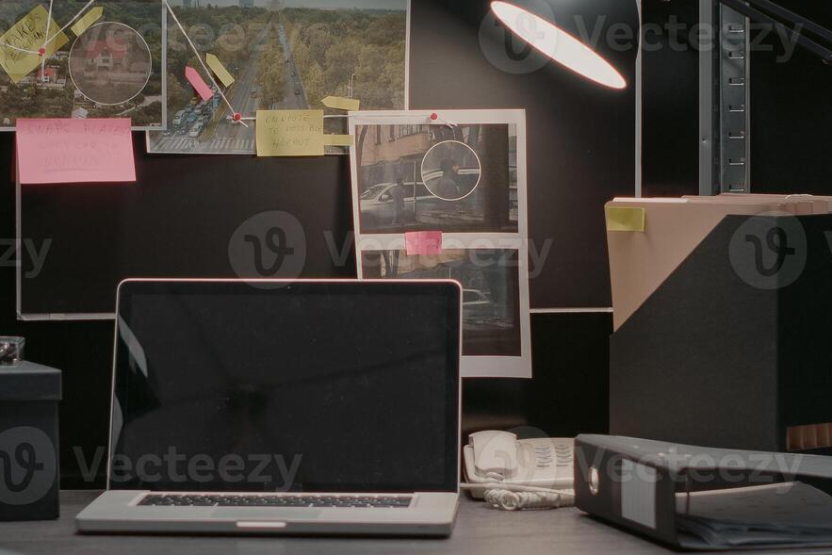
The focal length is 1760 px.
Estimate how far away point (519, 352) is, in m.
2.038
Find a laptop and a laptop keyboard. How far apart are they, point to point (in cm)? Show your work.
Laptop: pixel (285, 409), depth: about 184.7 cm
Laptop keyboard: pixel (274, 499), depth: about 177.2 cm
Gap across the image: about 8.6 cm
Depth gap = 184.7 - 177.2 = 7.5 cm
Distance = sqrt(gap across the image^2 + depth gap^2) = sqrt(8.6^2 + 7.5^2) = 11.4 cm
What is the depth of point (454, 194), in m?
2.038
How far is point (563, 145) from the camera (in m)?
2.063
